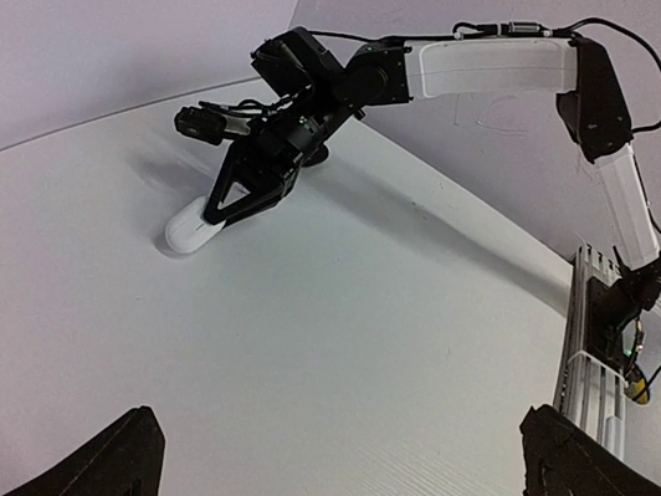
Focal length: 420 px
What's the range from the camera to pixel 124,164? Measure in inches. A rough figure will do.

19 in.

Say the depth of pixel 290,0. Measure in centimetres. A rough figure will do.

77 cm.

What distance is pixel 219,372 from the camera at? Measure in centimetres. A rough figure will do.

34 cm.

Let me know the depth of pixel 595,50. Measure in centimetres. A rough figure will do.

31 cm.

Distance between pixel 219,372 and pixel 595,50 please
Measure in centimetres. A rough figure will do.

45 cm.

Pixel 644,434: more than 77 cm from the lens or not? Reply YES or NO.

NO.

